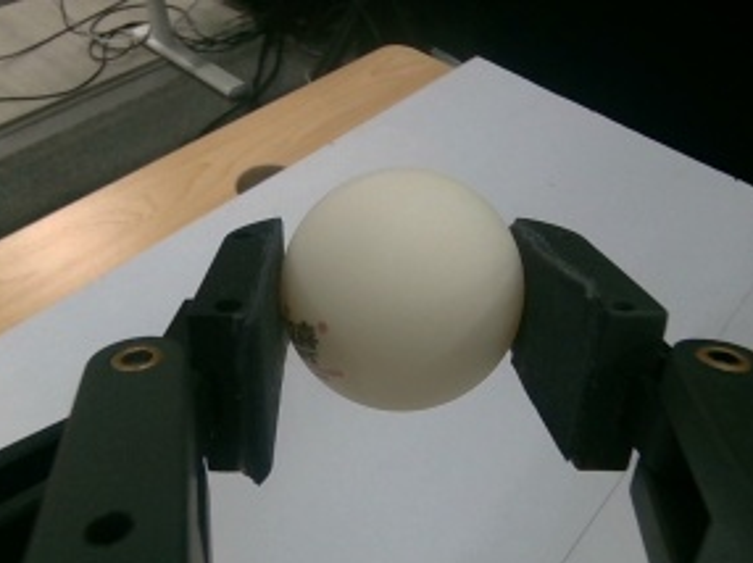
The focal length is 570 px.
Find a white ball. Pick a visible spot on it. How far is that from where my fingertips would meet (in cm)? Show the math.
Where the fingertips would meet: pixel (385, 290), depth ≈ 10.8 cm
White ball: pixel (401, 261), depth ≈ 9.8 cm
Forward = object depth - fingertip depth = 9.8 - 10.8 = -1.0 cm
Right of the fingertips ≈ 0.2 cm
Down from the fingertips ≈ -0.5 cm
Straight-line distance = sqrt(forward^2 + right^2 + down^2) = sqrt((-1.0)^2 + 0.2^2 + (-0.5)^2) = 1.1 cm
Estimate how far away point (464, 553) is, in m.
0.261
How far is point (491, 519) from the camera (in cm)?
27.1
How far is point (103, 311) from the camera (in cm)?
34.2
